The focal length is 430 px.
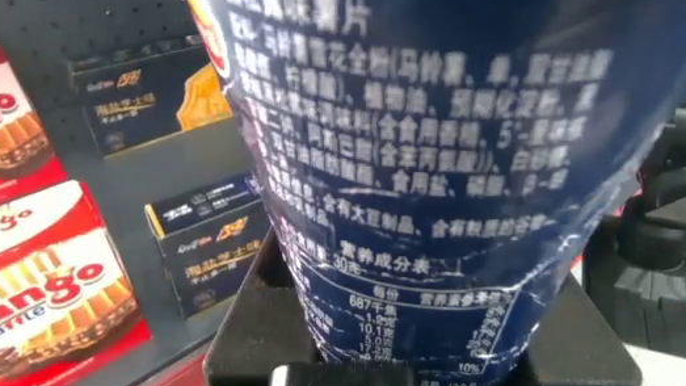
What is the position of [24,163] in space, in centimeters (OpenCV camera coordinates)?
(-25.9, -2.4, 35.9)

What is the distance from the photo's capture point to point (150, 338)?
0.313m

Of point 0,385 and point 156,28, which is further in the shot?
point 156,28

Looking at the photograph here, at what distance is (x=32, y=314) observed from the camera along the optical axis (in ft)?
0.771

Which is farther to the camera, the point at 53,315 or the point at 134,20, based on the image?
the point at 134,20

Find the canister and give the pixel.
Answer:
[428,166]

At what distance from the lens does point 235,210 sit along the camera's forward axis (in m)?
0.289

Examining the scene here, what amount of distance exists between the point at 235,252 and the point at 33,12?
0.817ft

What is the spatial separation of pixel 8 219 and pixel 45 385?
0.116 m

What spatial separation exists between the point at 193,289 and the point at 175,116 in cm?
20.5

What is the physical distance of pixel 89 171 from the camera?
402 millimetres

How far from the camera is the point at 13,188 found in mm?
363

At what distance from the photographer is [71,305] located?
0.250m

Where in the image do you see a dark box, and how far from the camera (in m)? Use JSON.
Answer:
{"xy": [210, 251], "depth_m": 0.295}

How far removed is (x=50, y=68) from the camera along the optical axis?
369mm

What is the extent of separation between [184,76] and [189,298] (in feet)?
0.724

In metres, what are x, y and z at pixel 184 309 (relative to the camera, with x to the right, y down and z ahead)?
(-0.114, 0.083, 0.315)

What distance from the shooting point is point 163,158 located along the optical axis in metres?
0.433
